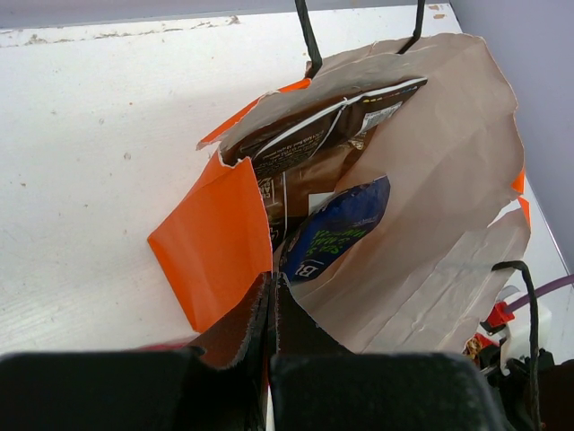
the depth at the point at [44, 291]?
about 12.7 inches

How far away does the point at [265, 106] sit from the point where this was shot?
about 6.8 inches

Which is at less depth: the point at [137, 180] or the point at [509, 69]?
the point at [137, 180]

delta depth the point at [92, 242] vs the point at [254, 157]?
about 5.7 inches

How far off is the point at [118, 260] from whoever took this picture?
about 13.9 inches

